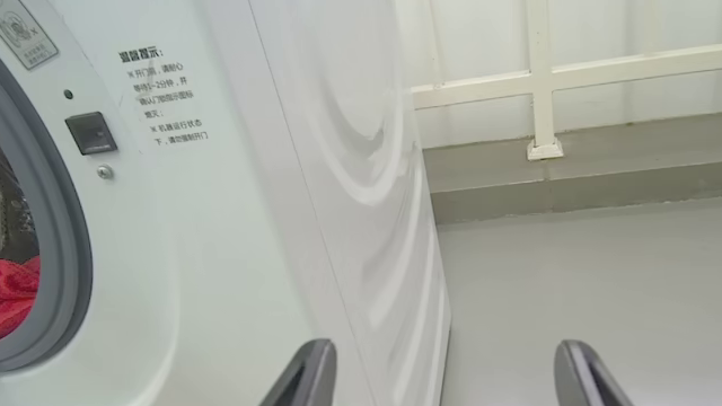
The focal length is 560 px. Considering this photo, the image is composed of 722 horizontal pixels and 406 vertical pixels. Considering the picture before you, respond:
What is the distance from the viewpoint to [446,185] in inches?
42.80

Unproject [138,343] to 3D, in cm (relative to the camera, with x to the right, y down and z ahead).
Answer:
(-15.4, 9.8, 39.6)

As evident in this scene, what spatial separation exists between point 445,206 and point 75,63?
2.729 ft

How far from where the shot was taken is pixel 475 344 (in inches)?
30.18

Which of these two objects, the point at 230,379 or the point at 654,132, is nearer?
the point at 230,379

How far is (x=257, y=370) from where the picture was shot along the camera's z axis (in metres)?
0.363

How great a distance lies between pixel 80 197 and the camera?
1.145ft

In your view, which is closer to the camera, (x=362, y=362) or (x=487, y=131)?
(x=362, y=362)

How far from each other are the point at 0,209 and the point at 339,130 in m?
0.422

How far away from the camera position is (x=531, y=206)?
104.4 cm

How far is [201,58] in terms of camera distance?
0.273m

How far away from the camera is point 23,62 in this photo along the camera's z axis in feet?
1.032

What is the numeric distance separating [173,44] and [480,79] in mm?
866

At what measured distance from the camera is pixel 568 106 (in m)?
1.191

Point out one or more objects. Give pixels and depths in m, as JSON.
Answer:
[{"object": "white railing", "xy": [721, 53], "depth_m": 0.976}]

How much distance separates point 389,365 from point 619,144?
0.838m

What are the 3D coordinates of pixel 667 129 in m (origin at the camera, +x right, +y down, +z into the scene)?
(0.635, -0.156, 1.108)
